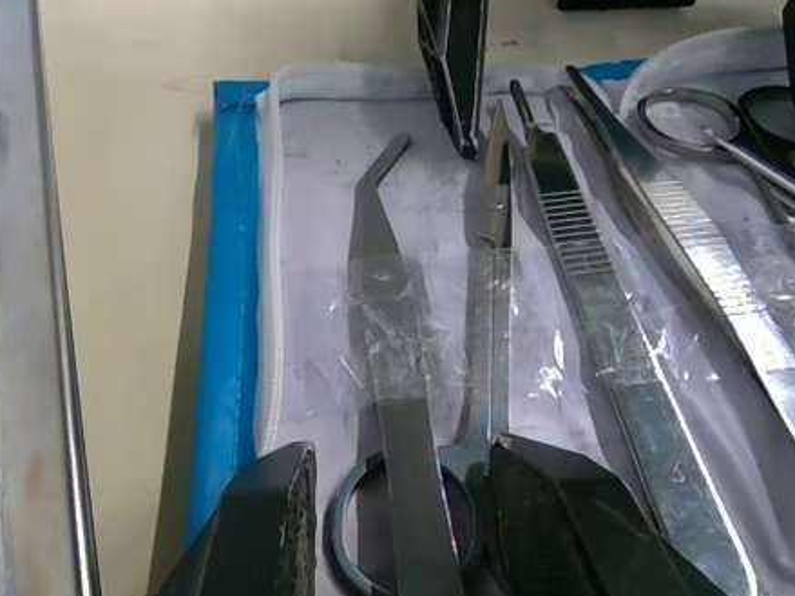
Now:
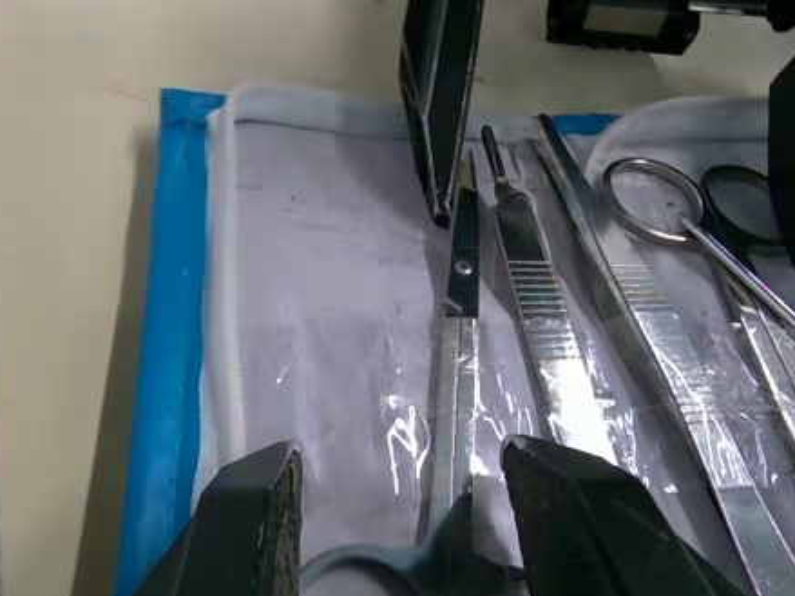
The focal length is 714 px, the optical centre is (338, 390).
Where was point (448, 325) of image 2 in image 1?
[482, 256]
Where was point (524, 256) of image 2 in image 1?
[555, 188]
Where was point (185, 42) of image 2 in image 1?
[235, 38]
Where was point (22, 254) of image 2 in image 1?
[98, 227]
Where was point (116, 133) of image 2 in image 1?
[176, 120]
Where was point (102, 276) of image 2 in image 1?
[168, 240]
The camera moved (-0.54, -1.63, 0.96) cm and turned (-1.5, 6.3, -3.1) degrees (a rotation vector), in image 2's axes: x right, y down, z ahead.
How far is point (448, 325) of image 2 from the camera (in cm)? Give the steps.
Match in image 1: (482, 256)
Lens distortion: small
With the camera's turn undone = (482, 256) rotated by (1.5, -6.3, 3.1) degrees = (410, 245)
Shift in y = 245 − 325 = -80 px
Pixels from centre = 245 − 390 = -145 px
Depth = (focal length × move down − pixels from centre × move ahead) ÷ shift = (714 × (-1.63) − (-145) × 0.96) ÷ (-80) = (-1163.82 − (-139.2)) ÷ (-80) = -1024.62 ÷ (-80) = 12.8 cm
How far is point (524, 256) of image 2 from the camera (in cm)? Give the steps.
Match in image 1: (555, 188)
Lens distortion: small
With the camera's turn undone = (555, 188) rotated by (1.5, -6.3, 3.1) degrees = (484, 183)
Shift in y = 183 − 256 = -73 px
Pixels from centre = 183 − 390 = -207 px
Depth = (focal length × move down − pixels from centre × move ahead) ÷ shift = (714 × (-1.63) − (-207) × 0.96) ÷ (-73) = (-1163.82 − (-198.72)) ÷ (-73) = -965.1 ÷ (-73) = 13.2 cm
